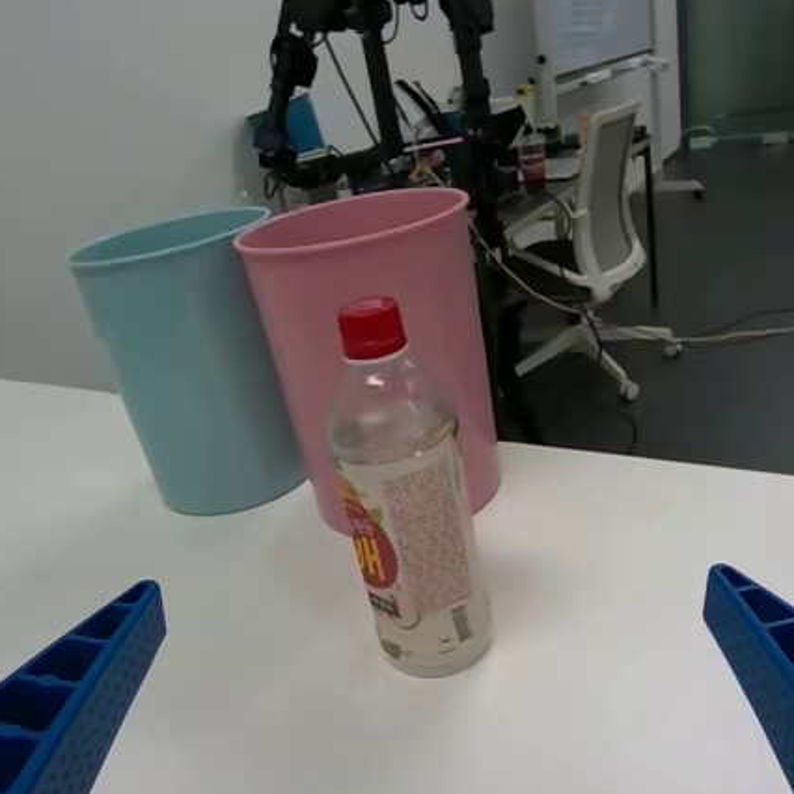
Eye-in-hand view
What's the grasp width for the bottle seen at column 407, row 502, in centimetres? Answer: About 6.4 cm.
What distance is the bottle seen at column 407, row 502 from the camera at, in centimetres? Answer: About 36.1 cm.
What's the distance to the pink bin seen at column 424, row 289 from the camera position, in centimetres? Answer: About 45.8 cm.
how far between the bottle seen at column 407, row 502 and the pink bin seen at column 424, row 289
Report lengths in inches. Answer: About 6.0 in.
